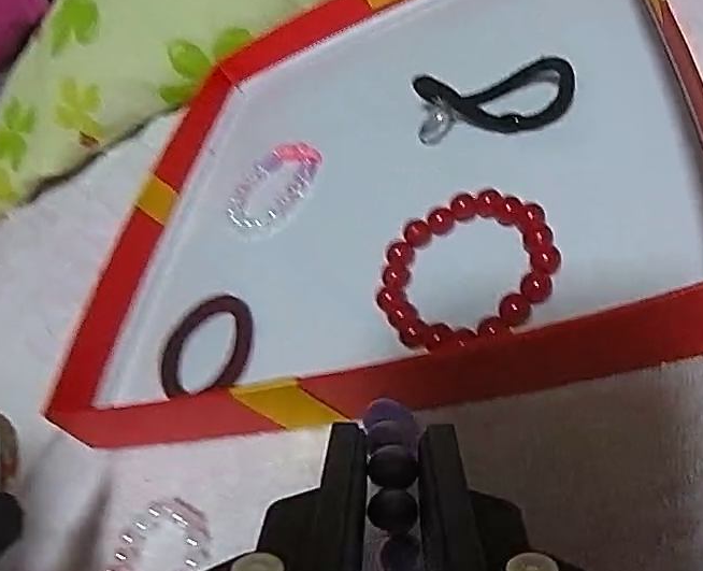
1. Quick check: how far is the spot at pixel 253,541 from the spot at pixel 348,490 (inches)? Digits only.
4.5
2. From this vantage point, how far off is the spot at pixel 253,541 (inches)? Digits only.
7.9
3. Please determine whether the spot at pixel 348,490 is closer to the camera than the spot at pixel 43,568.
yes
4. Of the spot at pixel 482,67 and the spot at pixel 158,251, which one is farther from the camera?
spot at pixel 158,251
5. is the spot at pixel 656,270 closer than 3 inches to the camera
no
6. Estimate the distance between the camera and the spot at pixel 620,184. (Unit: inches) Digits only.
7.9
